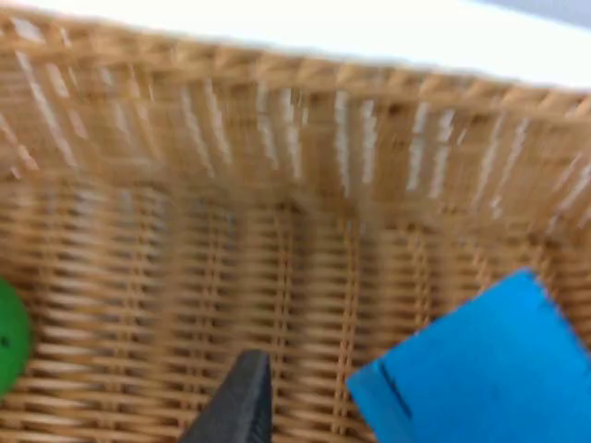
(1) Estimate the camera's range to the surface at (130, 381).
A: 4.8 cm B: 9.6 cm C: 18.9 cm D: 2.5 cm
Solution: C
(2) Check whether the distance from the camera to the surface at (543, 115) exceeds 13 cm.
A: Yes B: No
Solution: A
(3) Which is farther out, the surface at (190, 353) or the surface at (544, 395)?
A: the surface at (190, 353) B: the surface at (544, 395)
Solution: A
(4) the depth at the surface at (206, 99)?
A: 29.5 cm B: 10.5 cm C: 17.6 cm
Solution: C
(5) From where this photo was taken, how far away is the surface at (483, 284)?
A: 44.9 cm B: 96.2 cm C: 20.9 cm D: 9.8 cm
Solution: C
